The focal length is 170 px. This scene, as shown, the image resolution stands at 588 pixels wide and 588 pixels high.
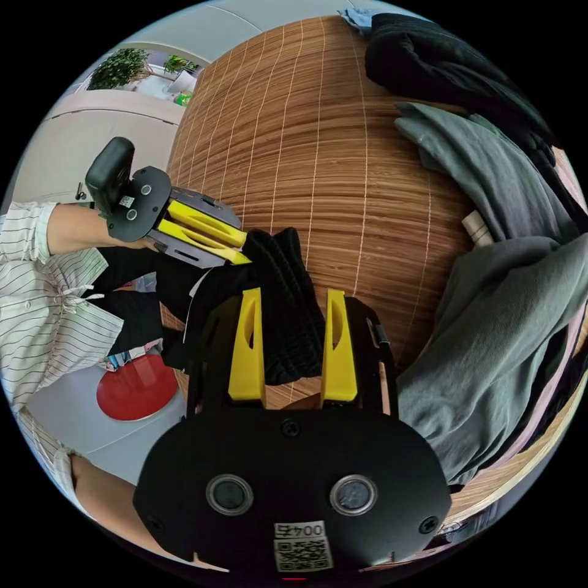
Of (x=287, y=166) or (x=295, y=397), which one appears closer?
(x=287, y=166)

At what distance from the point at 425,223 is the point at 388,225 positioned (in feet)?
0.142

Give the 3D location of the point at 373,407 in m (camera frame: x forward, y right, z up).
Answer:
(0.054, 0.031, -0.042)

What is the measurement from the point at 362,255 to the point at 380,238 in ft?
0.091

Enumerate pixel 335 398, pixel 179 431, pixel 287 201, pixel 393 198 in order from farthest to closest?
pixel 287 201, pixel 393 198, pixel 335 398, pixel 179 431

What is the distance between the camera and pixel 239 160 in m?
0.239

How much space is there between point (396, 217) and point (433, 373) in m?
0.161

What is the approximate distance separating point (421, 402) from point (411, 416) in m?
0.025

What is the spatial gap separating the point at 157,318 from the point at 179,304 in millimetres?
232

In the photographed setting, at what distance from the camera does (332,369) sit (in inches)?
2.69

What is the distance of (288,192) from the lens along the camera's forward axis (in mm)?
210

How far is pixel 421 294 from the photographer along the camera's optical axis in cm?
15.7

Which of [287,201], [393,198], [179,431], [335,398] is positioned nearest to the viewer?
[179,431]

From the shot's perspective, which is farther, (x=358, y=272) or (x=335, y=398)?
(x=358, y=272)

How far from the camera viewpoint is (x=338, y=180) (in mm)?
176

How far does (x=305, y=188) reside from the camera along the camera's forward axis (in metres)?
0.198

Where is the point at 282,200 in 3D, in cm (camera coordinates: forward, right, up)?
(21.7, -1.7, 13.7)

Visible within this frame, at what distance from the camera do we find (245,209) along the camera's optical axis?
0.251 meters

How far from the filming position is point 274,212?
22.7 cm

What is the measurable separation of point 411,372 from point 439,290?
9.2 cm

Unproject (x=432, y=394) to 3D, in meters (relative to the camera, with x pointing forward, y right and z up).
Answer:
(0.116, 0.132, -0.092)

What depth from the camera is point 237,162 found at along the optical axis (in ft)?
0.794

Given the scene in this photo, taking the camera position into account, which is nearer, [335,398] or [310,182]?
[335,398]
